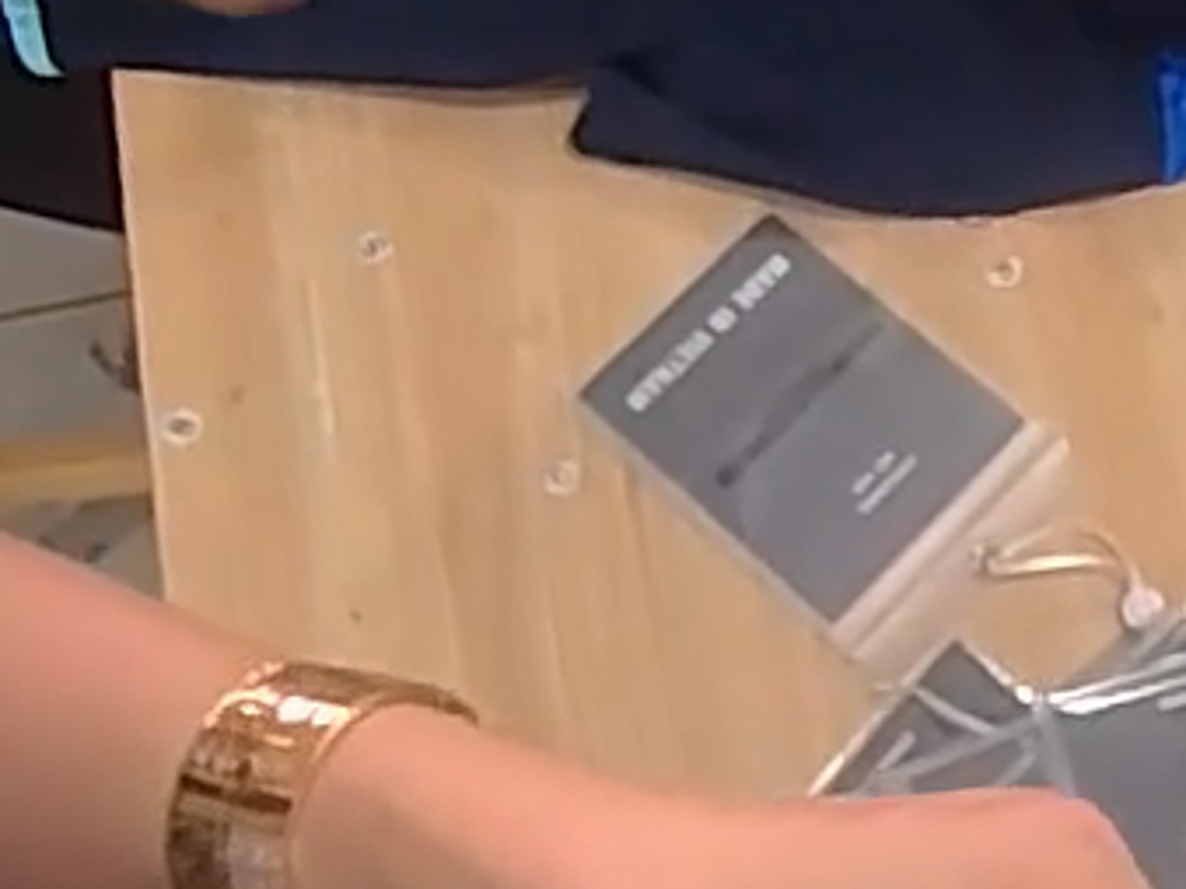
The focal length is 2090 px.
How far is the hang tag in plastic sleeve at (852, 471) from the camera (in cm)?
58.6
